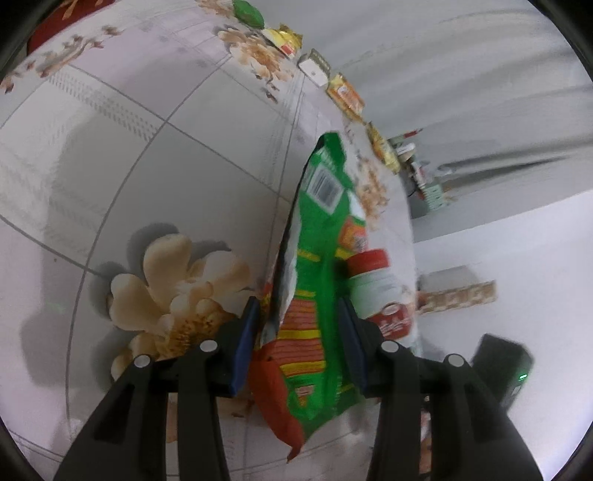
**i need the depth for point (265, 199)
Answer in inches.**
about 6.4 in

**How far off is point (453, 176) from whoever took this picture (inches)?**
about 48.0 in

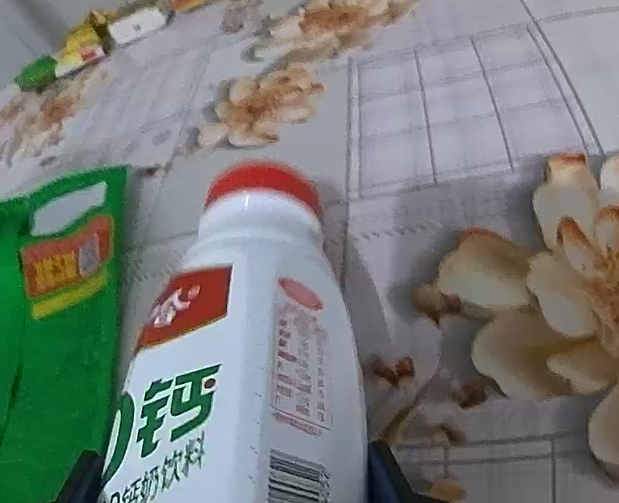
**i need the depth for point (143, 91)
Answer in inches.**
about 13.7 in

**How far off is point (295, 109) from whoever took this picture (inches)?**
about 10.0 in

